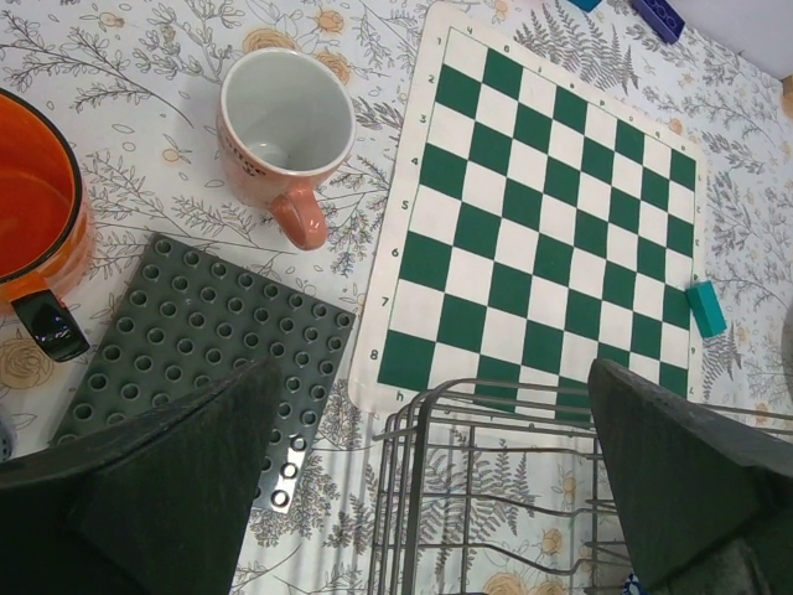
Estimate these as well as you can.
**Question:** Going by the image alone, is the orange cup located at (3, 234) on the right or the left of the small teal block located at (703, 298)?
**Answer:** Left

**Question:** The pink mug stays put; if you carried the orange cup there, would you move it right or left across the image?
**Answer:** Right

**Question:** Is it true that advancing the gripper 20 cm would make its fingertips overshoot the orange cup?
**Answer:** Yes

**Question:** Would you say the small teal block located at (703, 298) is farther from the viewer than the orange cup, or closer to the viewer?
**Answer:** Farther

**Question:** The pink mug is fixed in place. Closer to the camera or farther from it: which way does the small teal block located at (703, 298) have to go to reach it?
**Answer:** Closer

